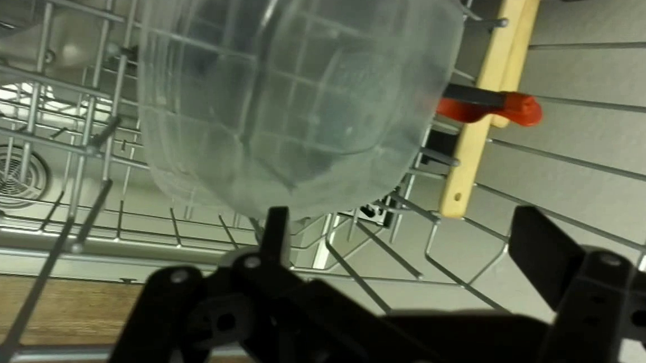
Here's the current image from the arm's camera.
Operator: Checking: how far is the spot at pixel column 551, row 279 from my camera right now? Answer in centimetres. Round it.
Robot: 13 cm.
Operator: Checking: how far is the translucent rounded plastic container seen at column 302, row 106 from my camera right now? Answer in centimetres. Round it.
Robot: 19 cm.
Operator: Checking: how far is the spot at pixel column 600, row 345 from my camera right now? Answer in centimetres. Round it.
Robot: 8 cm.
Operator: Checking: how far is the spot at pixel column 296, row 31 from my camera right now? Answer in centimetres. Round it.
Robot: 18 cm.
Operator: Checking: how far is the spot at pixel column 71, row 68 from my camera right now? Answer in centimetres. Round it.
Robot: 25 cm.
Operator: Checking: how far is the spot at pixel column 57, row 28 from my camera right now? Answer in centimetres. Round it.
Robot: 23 cm.
